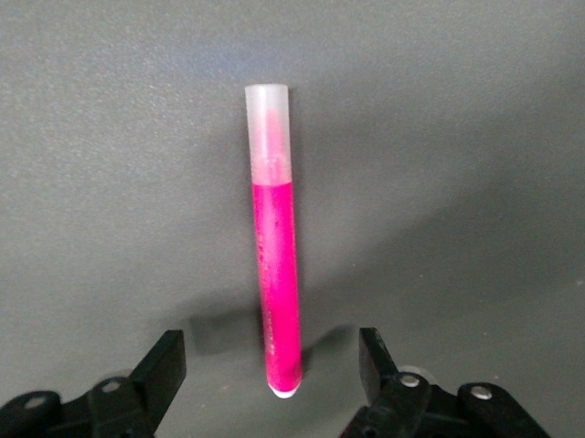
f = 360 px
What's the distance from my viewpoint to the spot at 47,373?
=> 16 centimetres, roughly.
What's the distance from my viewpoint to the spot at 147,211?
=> 14 centimetres, roughly.
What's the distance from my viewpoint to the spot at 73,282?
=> 15 centimetres, roughly.
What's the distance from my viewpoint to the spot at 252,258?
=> 15 centimetres, roughly.
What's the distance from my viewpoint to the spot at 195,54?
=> 13 centimetres, roughly.
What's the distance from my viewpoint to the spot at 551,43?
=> 14 centimetres, roughly.
